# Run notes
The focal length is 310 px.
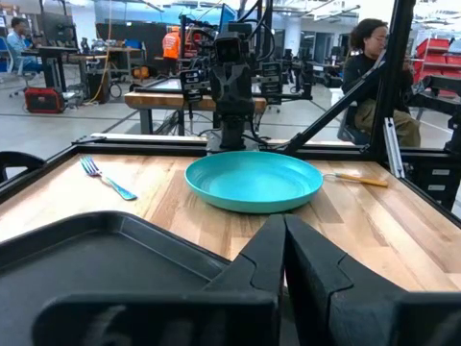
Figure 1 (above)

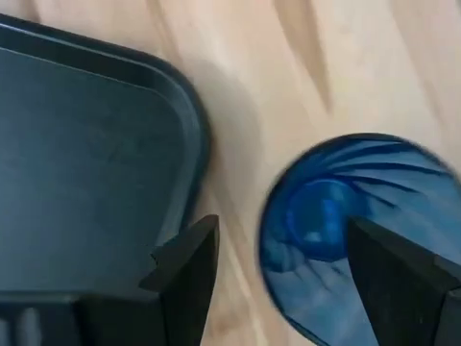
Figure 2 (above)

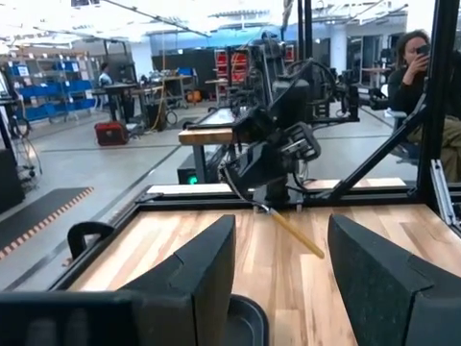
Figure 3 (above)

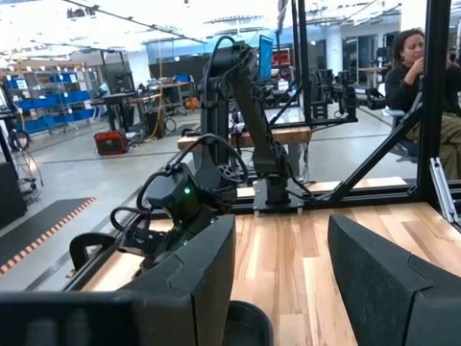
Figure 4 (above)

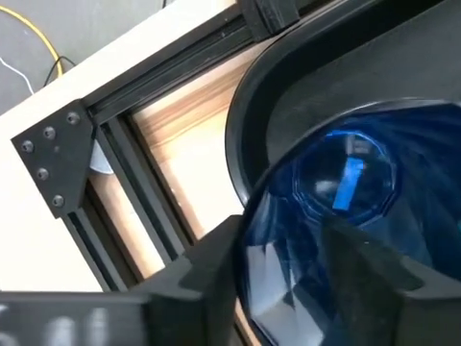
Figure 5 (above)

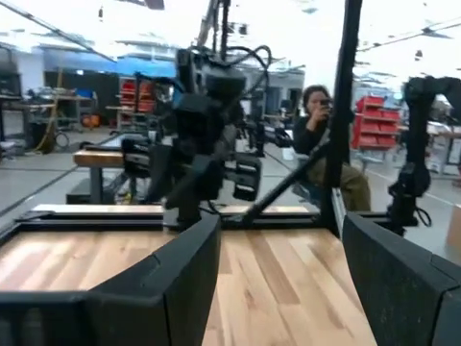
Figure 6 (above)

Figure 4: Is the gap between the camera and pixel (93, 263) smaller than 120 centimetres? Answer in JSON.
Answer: {"estimate": true}
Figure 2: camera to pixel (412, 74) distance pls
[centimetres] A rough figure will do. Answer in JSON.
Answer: {"estimate_cm": 22}
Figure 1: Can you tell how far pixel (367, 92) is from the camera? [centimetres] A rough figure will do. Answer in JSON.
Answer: {"estimate_cm": 74}
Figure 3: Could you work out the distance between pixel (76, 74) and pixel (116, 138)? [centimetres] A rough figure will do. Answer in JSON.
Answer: {"estimate_cm": 137}
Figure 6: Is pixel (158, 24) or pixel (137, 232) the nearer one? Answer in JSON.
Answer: {"estimate": "pixel (137, 232)"}
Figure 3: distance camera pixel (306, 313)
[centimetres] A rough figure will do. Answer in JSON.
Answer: {"estimate_cm": 45}
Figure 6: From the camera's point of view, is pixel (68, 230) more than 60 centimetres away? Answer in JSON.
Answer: {"estimate": true}
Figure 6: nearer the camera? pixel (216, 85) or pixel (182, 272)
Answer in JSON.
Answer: {"estimate": "pixel (182, 272)"}
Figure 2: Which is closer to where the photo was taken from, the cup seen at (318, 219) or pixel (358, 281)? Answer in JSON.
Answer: {"estimate": "pixel (358, 281)"}
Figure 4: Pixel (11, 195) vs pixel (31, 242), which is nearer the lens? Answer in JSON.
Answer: {"estimate": "pixel (31, 242)"}
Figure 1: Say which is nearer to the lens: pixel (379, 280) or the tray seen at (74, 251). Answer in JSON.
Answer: {"estimate": "pixel (379, 280)"}
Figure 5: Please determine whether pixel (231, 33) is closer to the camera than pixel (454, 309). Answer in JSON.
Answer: {"estimate": false}
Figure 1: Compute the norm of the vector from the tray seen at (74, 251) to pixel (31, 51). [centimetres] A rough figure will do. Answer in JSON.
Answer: {"estimate_cm": 583}
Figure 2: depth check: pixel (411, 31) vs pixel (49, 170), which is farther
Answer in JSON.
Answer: {"estimate": "pixel (49, 170)"}
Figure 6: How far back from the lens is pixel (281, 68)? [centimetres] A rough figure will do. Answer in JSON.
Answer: {"estimate_cm": 516}
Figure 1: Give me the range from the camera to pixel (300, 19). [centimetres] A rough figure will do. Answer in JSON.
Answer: {"estimate_cm": 472}
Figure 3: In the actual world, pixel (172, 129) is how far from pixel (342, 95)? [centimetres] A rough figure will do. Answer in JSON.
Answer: {"estimate_cm": 465}
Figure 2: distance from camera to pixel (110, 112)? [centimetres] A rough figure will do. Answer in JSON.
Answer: {"estimate_cm": 26}
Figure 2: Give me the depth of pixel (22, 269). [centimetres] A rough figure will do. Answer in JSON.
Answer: {"estimate_cm": 26}
